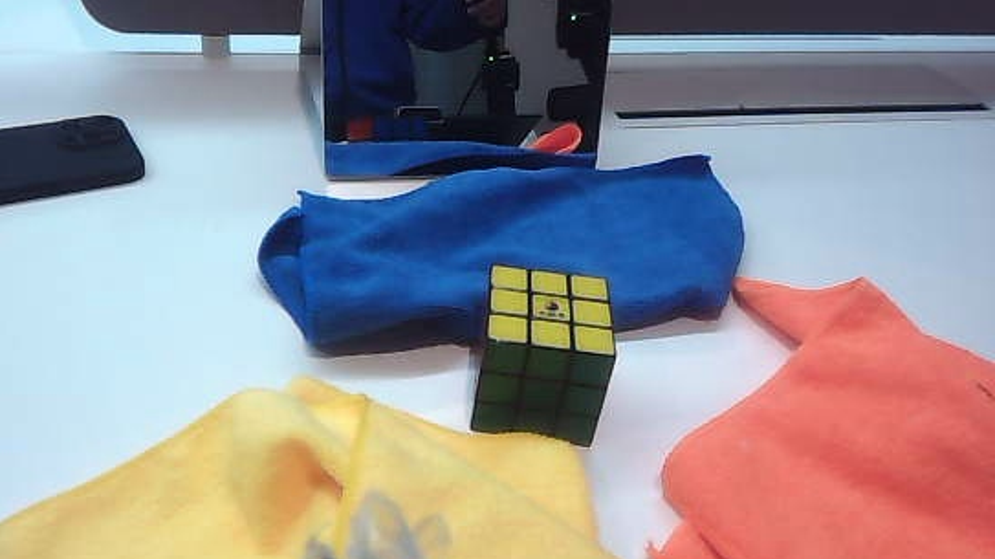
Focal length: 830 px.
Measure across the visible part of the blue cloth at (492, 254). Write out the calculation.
Real size ≈ 29.2 cm
Opposite edges: (264, 275), (742, 232)
Apparent size = √((742 - 264)² + (275 - 232)²) = 480 px
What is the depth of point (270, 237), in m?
0.460
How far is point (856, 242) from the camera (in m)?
0.549
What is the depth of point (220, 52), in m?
0.700
